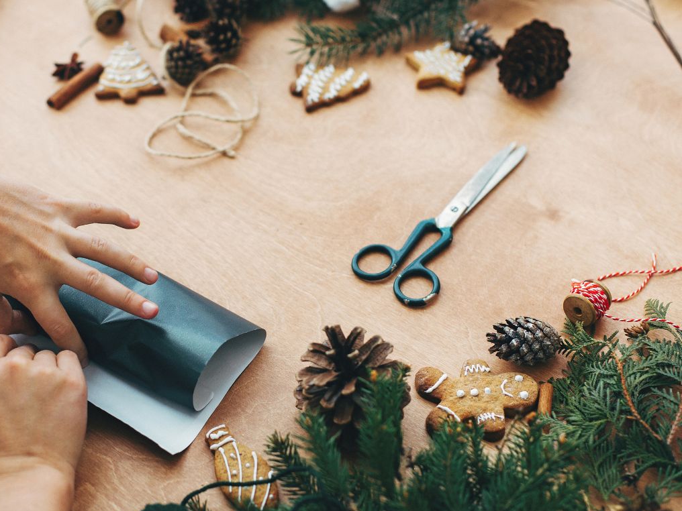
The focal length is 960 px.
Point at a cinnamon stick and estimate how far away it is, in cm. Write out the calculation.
Pixel: (74, 86)
Endpoints: (50, 106), (102, 65)
Size in pixels = √((102 - 50)² + (106 - 65)²) = 66 px
True size ≈ 6.7 cm
Depth = focal length · true size / size in pixels = 960 · 6.7 / 66 = 97.5 cm
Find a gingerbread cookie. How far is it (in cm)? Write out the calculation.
Pixel: (476, 396)
Endpoints: (417, 391), (536, 398)
Size in pixels = √((536 - 417)² + (398 - 391)²) = 119 px
True size ≈ 8.8 cm
Depth = focal length · true size / size in pixels = 960 · 8.8 / 119 = 71.0 cm
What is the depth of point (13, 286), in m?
0.715
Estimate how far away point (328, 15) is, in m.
1.033
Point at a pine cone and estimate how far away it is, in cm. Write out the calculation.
Pixel: (343, 376)
Endpoints: (319, 410), (375, 335)
Size in pixels = √((375 - 319)² + (410 - 335)²) = 94 px
True size ≈ 6.5 cm
Depth = focal length · true size / size in pixels = 960 · 6.5 / 94 = 66.4 cm
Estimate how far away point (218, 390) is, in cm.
73.4
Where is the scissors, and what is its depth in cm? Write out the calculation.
Pixel: (440, 228)
Endpoints: (374, 281), (522, 145)
Size in pixels = √((522 - 374)² + (281 - 145)²) = 201 px
True size ≈ 17.1 cm
Depth = focal length · true size / size in pixels = 960 · 17.1 / 201 = 81.7 cm
